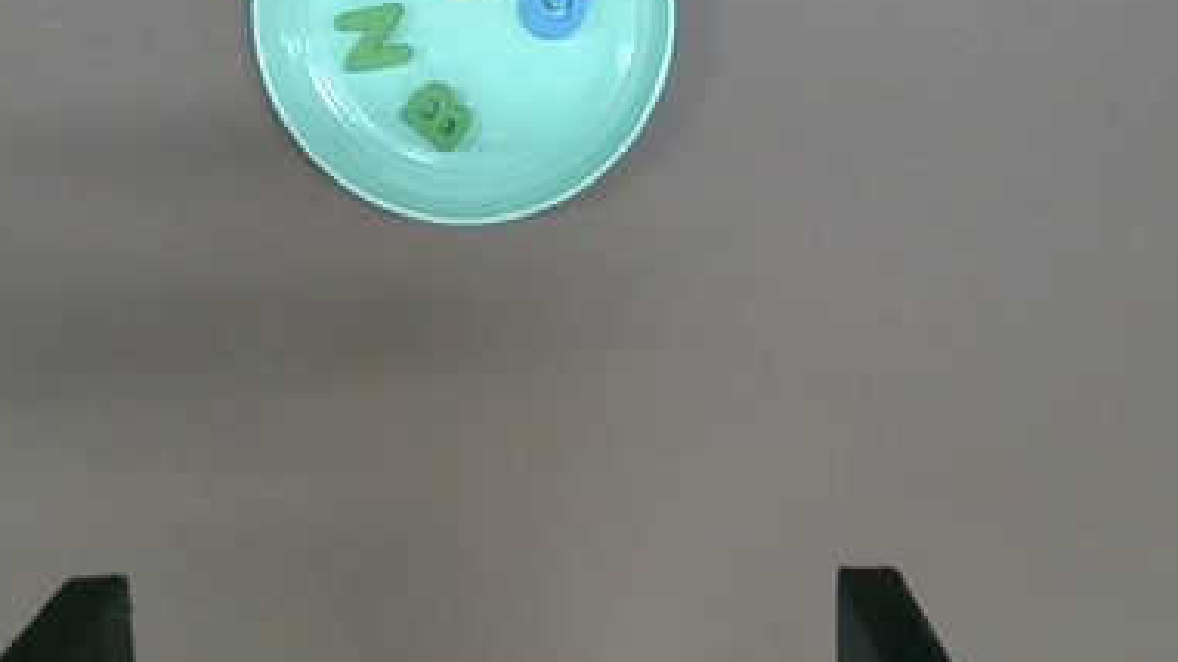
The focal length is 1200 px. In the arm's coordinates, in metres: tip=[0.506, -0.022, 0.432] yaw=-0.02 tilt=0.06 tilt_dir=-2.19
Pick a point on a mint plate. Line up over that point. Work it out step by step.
Mint plate: pixel (558, 143)
Going straight down, the gripper lands at: (562, 134)
Offset right in the image ≈ -0.002 m
Offset up in the image ≈ -0.004 m
Image right, in the arm's axes = (cos(yaw), sin(yaw)) = (cos(-0.02), sin(-0.02)) = (1.000, -0.020)
Image up, in the arm's axes = (-sin(yaw), cos(yaw)) = (0.020, 1.000)
Move = offset right * image right + offset up * image up = -0.002 * (1.000, -0.020) + (-0.004) * (0.020, 1.000) = (-0.002, -0.004) m
New position = tip + move = (0.506, -0.022) + (-0.002, -0.004) = (0.504, -0.026) m
Distance to move = sqrt((-0.002)^2 + (-0.004)^2) = 0.004 m
Lined up before the move (within 0.02 m)? 0.004 < 0.02, so yes
